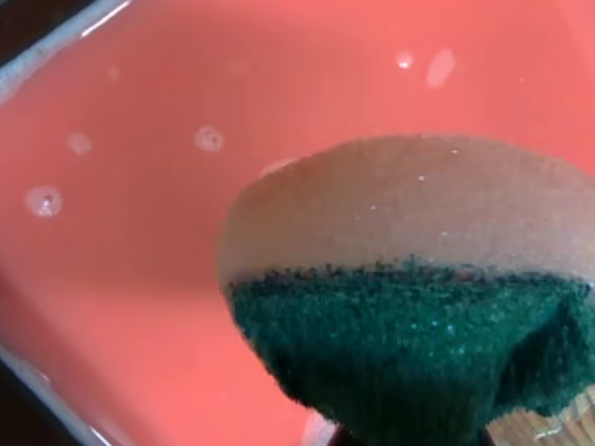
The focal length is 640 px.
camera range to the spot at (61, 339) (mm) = 235
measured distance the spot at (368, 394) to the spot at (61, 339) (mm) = 187
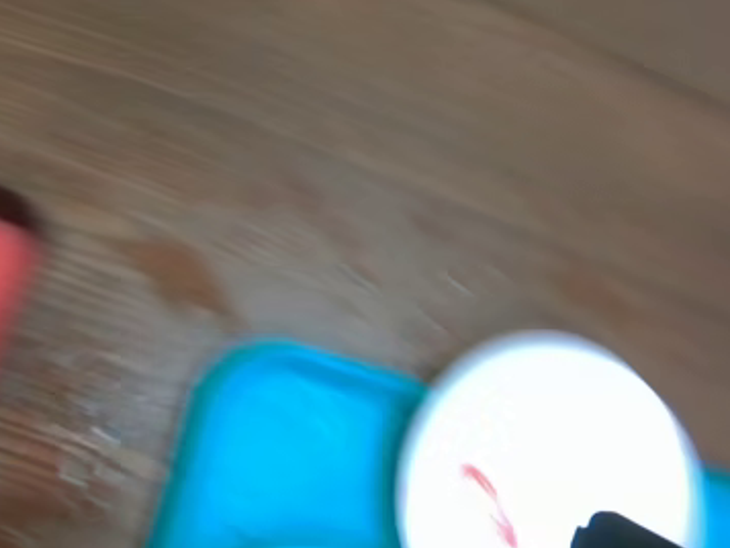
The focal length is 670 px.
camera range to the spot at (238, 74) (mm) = 420
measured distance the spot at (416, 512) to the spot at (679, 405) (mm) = 217
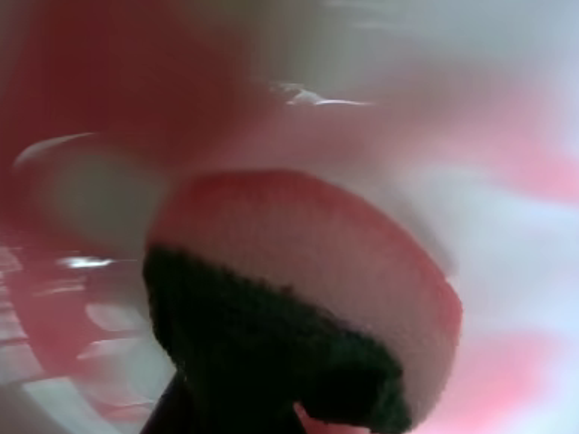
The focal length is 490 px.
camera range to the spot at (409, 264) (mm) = 87
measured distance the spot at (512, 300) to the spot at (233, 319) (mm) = 51
